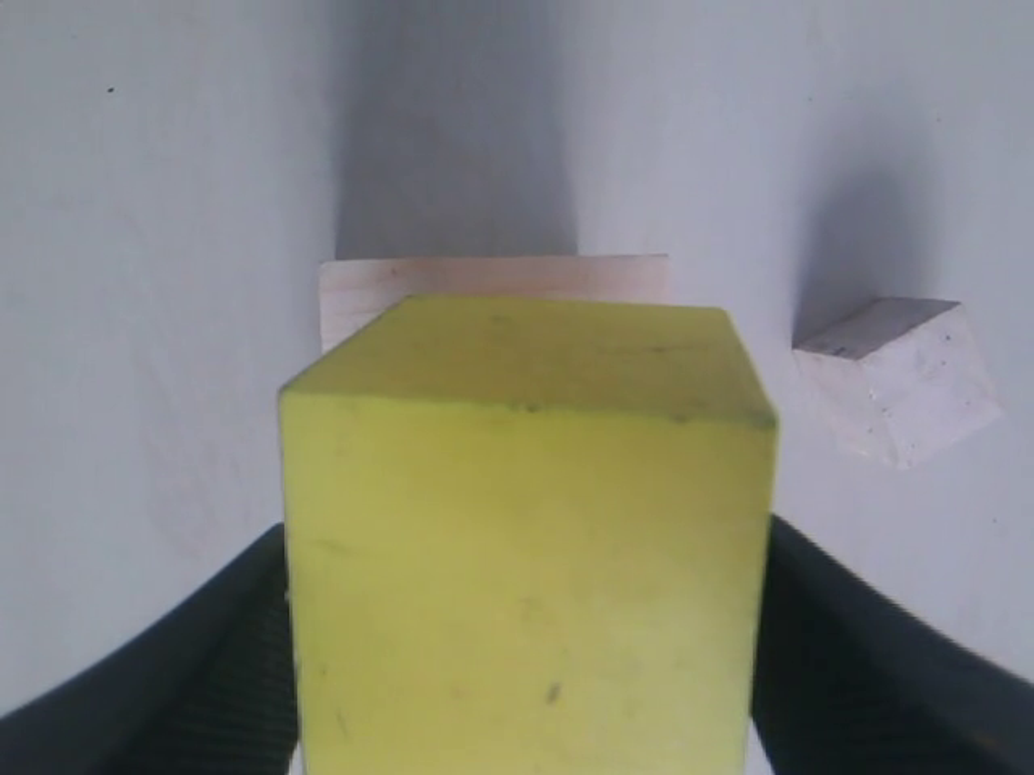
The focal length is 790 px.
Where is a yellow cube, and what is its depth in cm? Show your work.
Pixel: (525, 551)
Endpoints: (286, 535), (768, 535)
Size in pixels = 768 - 286 = 482 px
Real size ≈ 5.8 cm
Distance = focal length · real size / size in pixels = 790 · 5.8 / 482 = 9.5 cm
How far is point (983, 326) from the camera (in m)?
0.295
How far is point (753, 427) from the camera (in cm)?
9.0
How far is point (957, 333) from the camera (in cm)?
24.7
